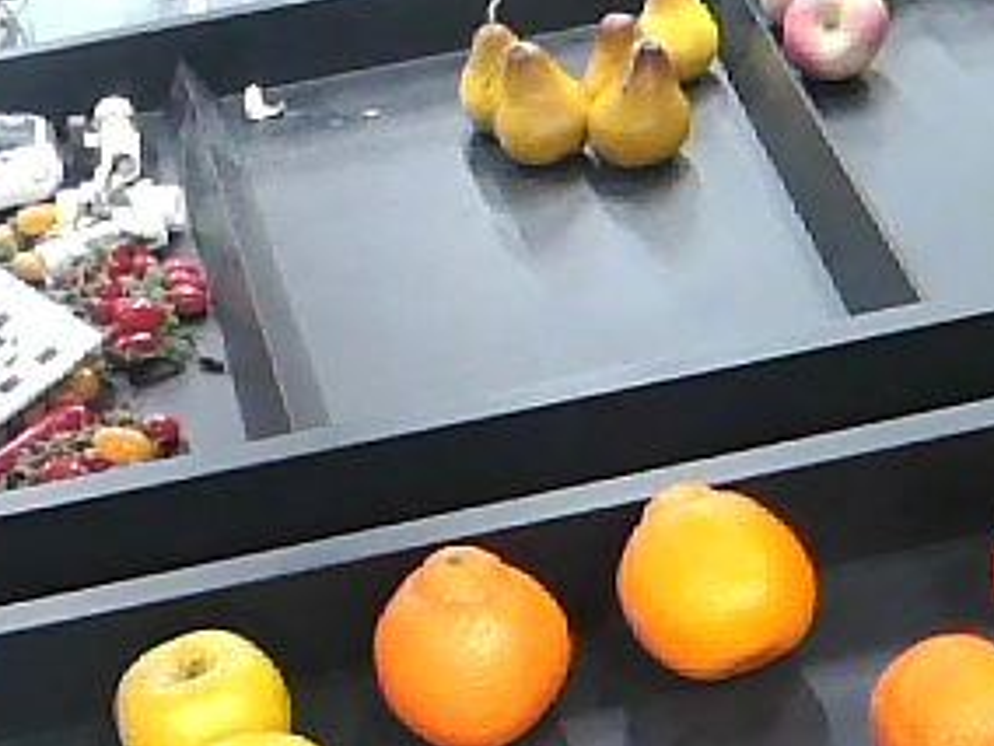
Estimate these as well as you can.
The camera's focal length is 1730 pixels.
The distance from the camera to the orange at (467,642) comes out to 30.8 inches.
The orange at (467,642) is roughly 3.5 inches across.
